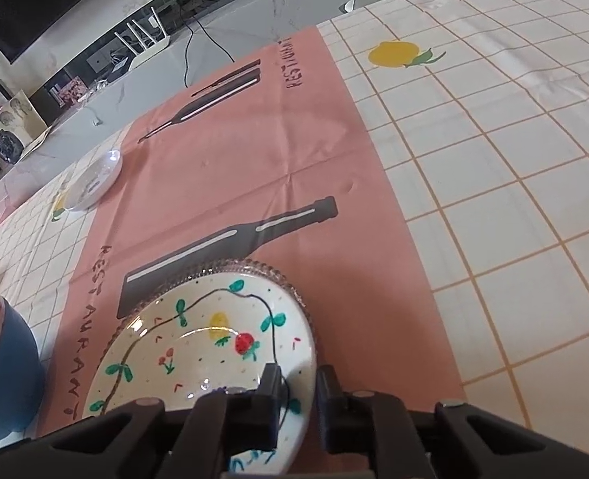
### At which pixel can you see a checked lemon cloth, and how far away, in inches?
(576, 140), 7.5 inches

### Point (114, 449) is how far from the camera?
~2.4 inches

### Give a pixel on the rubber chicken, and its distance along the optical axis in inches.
I can't find the rubber chicken in this picture.

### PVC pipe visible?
No

